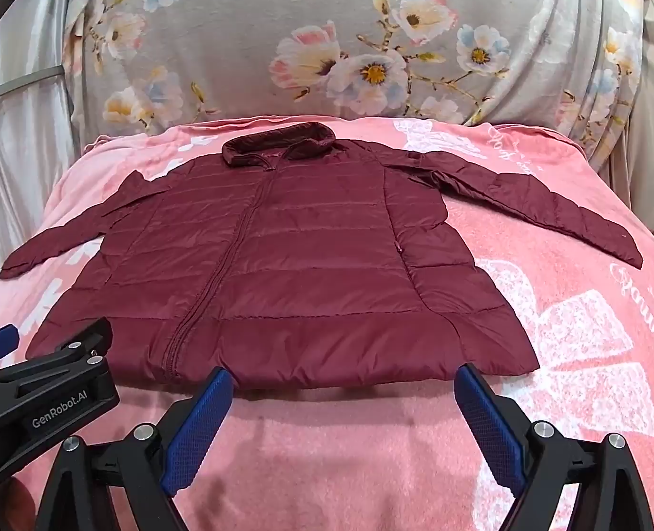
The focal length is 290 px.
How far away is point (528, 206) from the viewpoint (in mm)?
379

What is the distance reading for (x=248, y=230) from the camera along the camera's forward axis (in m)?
0.340

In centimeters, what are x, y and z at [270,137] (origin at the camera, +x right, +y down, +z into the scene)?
(-12.3, -27.4, 58.3)

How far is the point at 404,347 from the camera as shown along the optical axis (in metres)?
0.177

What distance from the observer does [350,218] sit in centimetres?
34.2

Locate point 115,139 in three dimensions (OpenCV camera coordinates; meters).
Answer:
(-0.653, -0.402, 0.676)

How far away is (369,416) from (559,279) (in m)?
0.282

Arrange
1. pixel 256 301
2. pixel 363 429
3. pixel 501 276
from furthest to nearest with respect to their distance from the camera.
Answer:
pixel 501 276, pixel 256 301, pixel 363 429

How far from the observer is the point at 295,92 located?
687 mm

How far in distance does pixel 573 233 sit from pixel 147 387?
57.5cm

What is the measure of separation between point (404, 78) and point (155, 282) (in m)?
0.760

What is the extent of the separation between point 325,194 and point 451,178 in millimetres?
196

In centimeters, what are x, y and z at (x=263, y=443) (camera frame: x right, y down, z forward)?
(-4.5, 11.8, 16.9)

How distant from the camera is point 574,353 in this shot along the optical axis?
7.73 inches

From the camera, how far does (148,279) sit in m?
0.281

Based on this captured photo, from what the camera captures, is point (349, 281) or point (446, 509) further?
point (349, 281)

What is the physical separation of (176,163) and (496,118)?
889 mm

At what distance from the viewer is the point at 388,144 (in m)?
0.619

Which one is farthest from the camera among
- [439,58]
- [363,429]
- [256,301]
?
[439,58]

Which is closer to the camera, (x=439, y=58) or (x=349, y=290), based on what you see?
(x=349, y=290)

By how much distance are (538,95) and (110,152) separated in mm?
1240

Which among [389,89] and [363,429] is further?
[389,89]

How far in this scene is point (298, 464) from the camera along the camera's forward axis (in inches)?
6.19
